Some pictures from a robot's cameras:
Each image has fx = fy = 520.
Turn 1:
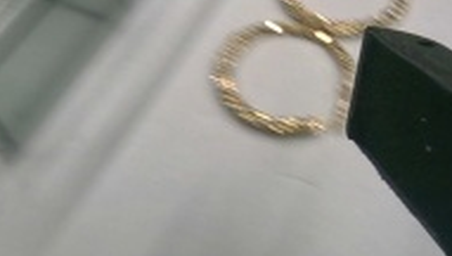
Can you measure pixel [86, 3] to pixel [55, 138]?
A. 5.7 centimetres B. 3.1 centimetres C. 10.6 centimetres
A.
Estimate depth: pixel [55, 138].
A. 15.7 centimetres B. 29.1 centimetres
A.
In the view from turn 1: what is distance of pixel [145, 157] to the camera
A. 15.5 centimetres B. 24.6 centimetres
A.
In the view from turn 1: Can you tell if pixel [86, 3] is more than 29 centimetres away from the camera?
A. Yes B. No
B.
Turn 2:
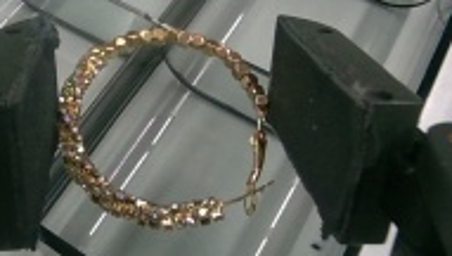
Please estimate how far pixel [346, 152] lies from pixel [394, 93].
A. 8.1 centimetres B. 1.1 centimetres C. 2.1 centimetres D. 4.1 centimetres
B.
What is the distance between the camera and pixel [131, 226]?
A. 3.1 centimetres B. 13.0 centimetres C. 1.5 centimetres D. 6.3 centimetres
B.
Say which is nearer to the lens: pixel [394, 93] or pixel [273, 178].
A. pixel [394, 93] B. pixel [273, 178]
A.
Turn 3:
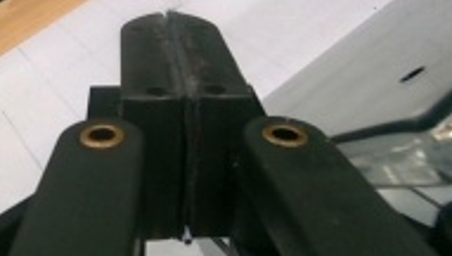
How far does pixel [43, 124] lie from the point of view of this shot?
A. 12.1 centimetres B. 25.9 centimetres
B.
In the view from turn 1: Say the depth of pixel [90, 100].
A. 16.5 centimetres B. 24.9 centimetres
A.
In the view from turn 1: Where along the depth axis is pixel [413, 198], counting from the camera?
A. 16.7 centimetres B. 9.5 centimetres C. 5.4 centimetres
B.
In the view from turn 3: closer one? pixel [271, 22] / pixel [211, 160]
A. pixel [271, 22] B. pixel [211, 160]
B.
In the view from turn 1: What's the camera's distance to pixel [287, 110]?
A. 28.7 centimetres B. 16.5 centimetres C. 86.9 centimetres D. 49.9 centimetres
B.
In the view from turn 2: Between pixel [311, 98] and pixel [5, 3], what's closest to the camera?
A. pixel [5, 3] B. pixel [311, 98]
B.
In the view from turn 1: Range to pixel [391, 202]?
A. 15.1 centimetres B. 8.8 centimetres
A.
